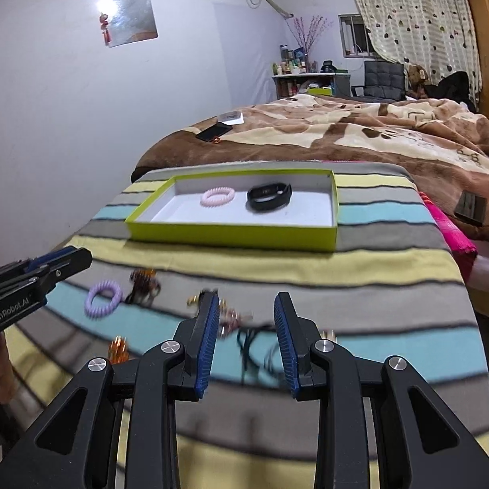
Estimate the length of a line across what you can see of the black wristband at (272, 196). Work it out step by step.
Physical span ~ 6.3 cm
Opposite edges: (248, 201), (291, 193)
Span in the image = sqrt((291 - 248)**2 + (201 - 193)**2) = 44 px
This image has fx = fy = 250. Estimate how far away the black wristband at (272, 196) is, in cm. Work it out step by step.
Depth = focal length * physical span / span in the image = 250 * 6.3 / 44 = 35.8 cm
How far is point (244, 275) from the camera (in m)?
0.249
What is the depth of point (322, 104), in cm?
134.2
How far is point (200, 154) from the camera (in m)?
0.805
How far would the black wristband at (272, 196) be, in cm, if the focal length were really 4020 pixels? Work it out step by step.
Depth = focal length * physical span / span in the image = 4020 * 6.3 / 44 = 575.6 cm
